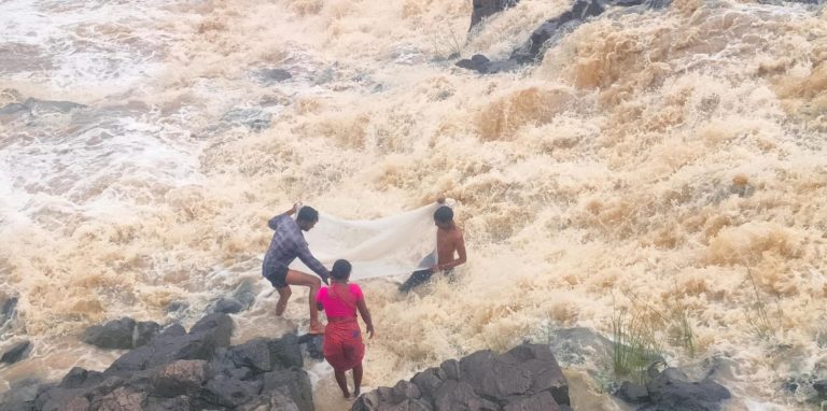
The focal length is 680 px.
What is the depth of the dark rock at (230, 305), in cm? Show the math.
Opposite edges: (212, 306), (243, 306)
Actual span ≈ 33.5 cm
Span in pixels = 243 - 212 = 31 px
Distance from the camera = focal length · actual span / span in pixels = 680 · 33.5 / 31 = 734.8 cm
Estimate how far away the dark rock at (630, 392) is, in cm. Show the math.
Opposite edges: (617, 389), (649, 398)
Actual span ≈ 24.7 cm
Span in pixels = √((649 - 617)² + (398 - 389)²) = 33 px
Distance from the camera = focal length · actual span / span in pixels = 680 · 24.7 / 33 = 509.0 cm
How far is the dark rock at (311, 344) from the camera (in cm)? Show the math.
Opposite edges: (311, 333), (311, 358)
Actual span ≈ 23.7 cm
Span in pixels = 358 - 333 = 25 px
Distance from the camera = focal length · actual span / span in pixels = 680 · 23.7 / 25 = 644.6 cm
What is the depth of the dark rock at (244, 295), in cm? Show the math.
Opposite edges: (244, 280), (244, 310)
Actual span ≈ 34.4 cm
Span in pixels = 310 - 280 = 30 px
Distance from the camera = focal length · actual span / span in pixels = 680 · 34.4 / 30 = 779.7 cm
